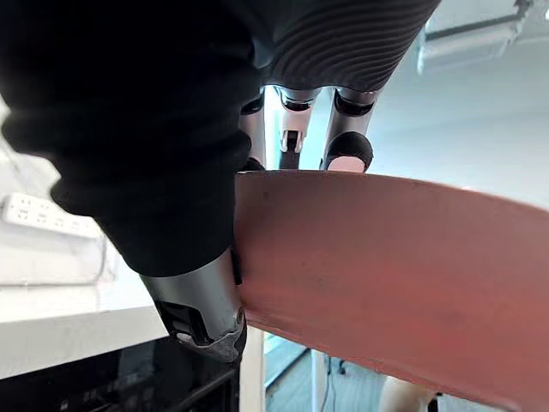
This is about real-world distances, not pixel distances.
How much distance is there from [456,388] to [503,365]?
0.054 ft

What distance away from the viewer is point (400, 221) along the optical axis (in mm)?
70

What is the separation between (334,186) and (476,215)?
0.036m

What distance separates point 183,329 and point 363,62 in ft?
0.308

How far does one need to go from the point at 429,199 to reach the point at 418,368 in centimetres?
5.1

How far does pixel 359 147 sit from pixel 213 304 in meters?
0.097

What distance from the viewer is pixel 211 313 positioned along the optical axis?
0.237 ft

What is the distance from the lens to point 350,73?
3.19 inches

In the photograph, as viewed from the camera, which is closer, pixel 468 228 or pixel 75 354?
pixel 468 228

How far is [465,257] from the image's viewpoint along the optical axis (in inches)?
2.66

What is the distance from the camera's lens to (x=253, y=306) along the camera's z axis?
8.7 cm

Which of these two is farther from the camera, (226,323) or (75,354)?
(75,354)

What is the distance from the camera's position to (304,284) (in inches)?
3.10

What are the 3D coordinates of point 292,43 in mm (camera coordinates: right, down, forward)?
(6, -46, 69)

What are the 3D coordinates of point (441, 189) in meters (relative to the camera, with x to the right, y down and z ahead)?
(0.045, -0.007, 0.068)

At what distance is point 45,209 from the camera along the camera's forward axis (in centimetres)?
57.2

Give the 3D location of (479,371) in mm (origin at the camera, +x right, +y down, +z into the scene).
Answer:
(59, 43, 72)

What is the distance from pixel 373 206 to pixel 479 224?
26 millimetres

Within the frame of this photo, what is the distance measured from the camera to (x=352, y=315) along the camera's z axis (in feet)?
0.252

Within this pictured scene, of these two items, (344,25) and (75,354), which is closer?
(344,25)

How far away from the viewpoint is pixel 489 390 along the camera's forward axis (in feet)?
0.245
